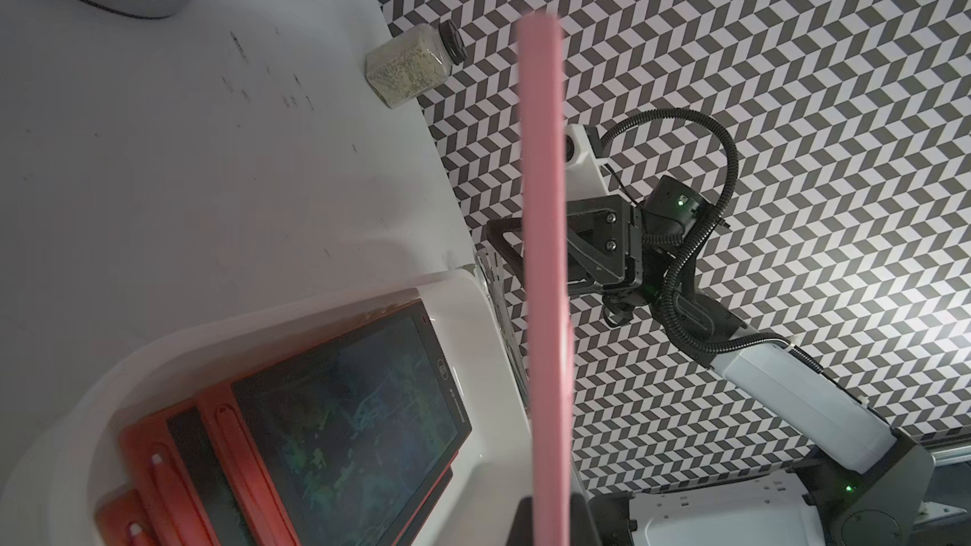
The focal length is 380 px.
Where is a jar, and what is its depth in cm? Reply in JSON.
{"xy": [408, 65], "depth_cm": 46.2}
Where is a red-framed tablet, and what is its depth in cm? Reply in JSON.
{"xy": [340, 431], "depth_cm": 25.1}
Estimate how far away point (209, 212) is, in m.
0.25
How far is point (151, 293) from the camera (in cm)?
20.8
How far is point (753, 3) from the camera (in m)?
0.54
